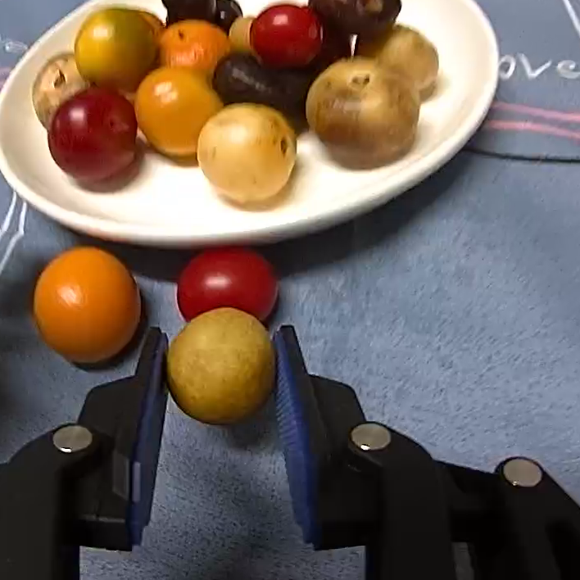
In 'the small orange fruit at (87, 296) is ___ the camera than the yellow-green fruit at (223, 359)', which phrase, closer to or farther from, would make the sentence right? Return JSON.

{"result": "farther from"}

Which would a lidar pulse from the camera bounce back from later: the yellow-green fruit at (223, 359) or the small orange fruit at (87, 296)? Return JSON.

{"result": "the small orange fruit"}

To tow the small orange fruit at (87, 296) further from the centre of the photo, which side of it should the rope be tied to, right or left? Return JSON.

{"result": "left"}

Measured horizontally, which is nearer the left border of the photo: the yellow-green fruit at (223, 359) or the small orange fruit at (87, 296)? Return JSON.

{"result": "the small orange fruit"}

